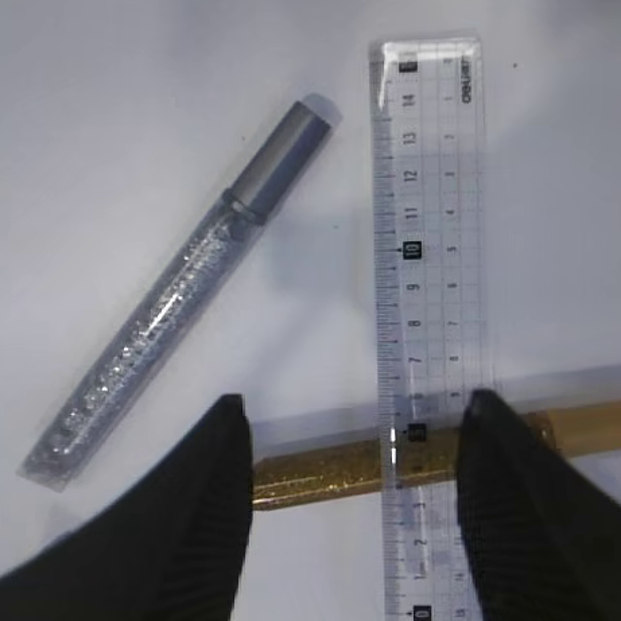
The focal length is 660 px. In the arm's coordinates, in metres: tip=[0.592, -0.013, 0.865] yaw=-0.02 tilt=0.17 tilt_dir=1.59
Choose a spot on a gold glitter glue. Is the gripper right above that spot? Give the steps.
Gold glitter glue: pixel (329, 474)
Going straight down, the gripper lands at: (349, 299)
Error right in the picture: about -0.006 m
Error up in the picture: about -0.047 m
Picture right, in the arm's axes = (cos(yaw), sin(yaw)) = (cos(-0.02), sin(-0.02)) = (1.000, -0.020)
Picture up, in the arm's axes = (-sin(yaw), cos(yaw)) = (0.020, 1.000)
Move = error right * picture right + error up * picture up = -0.006 * (1.000, -0.020) + (-0.047) * (0.020, 1.000) = (-0.007, -0.047) m
New position = tip + move = (0.592, -0.013) + (-0.007, -0.047) = (0.585, -0.060) m
Distance to move = sqrt((-0.007)^2 + (-0.047)^2) = 0.048 m
Lined up (within 0.02 m)? 0.048 >= 0.02, so no
